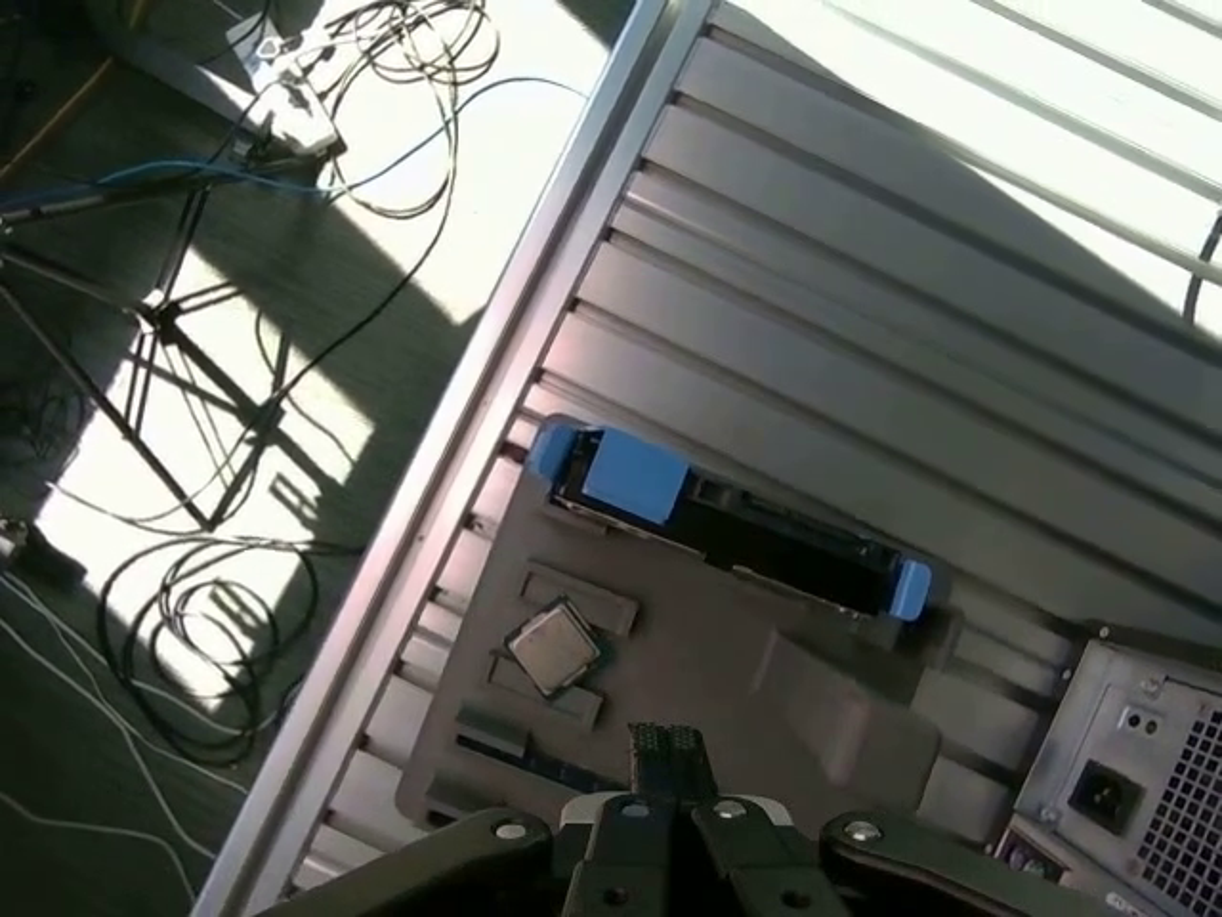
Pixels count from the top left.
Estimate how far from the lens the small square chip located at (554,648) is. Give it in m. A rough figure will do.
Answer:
0.35 meters
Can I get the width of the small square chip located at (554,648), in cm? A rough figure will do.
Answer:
3 centimeters
